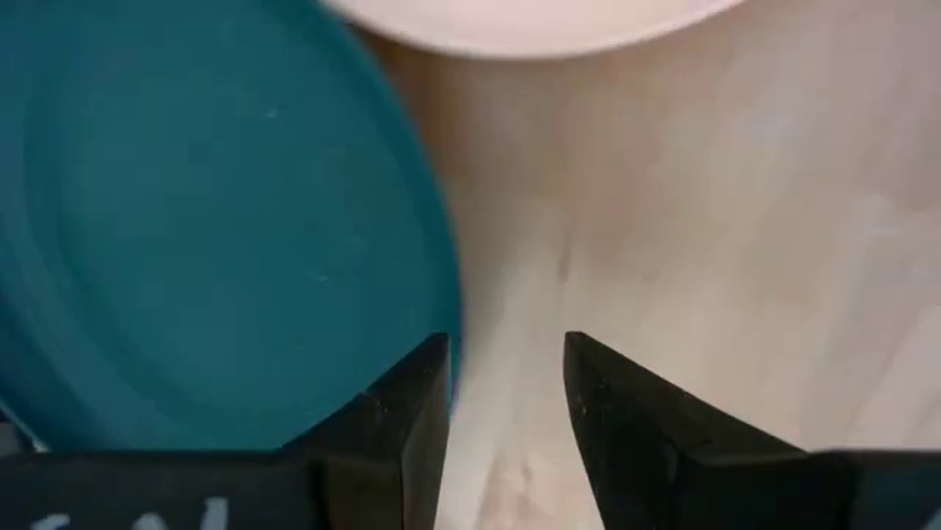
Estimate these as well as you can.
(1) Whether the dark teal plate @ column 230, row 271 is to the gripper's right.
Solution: no
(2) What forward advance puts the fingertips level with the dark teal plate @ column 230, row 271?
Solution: Along the gripper's pointing direction, the dark teal plate @ column 230, row 271 lies ahead of the fingertips by 3.4 cm.
